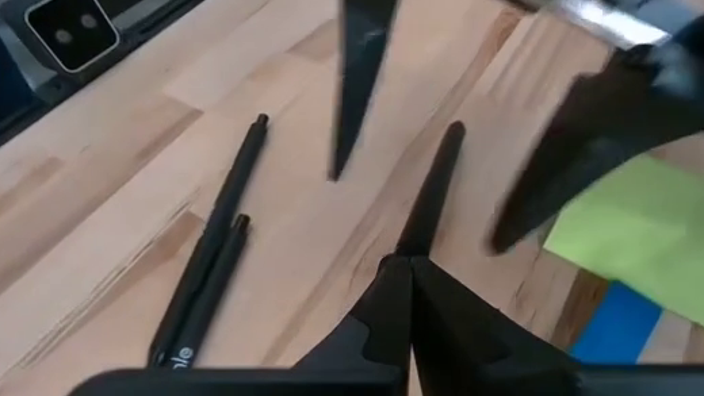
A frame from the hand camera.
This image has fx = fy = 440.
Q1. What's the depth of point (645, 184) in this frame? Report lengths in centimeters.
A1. 18 centimeters.

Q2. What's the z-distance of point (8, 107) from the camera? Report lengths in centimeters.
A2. 29 centimeters.

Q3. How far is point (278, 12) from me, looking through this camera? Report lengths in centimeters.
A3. 33 centimeters.

